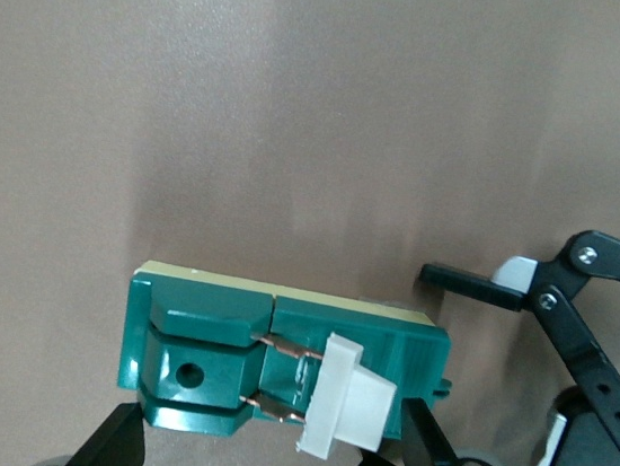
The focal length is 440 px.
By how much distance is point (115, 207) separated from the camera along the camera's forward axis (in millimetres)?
170

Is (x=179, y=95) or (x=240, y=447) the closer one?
(x=179, y=95)

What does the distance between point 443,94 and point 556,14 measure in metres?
0.053

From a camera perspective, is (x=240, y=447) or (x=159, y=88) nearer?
(x=159, y=88)

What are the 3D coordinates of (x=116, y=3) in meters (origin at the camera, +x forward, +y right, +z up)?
(0.160, -0.071, 0.084)

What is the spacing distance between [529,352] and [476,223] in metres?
0.066

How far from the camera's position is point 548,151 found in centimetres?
18.2

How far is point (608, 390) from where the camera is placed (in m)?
0.138

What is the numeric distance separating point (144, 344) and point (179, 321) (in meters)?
0.025

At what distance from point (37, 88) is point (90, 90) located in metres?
0.019

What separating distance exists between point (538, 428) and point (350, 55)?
0.614 feet

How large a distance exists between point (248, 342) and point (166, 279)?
0.137 ft

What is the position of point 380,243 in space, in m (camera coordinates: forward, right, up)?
(0.182, 0.029, -0.004)

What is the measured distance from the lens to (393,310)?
0.177 metres

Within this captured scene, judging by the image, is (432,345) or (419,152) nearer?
(432,345)

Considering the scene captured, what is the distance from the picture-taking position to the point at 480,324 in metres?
0.191

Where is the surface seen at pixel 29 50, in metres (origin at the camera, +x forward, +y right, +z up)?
(0.159, -0.103, 0.067)

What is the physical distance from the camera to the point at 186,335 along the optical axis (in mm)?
132

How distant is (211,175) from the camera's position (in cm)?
17.2

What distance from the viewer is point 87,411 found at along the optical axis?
18.1 cm

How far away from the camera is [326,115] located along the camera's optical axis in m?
0.172
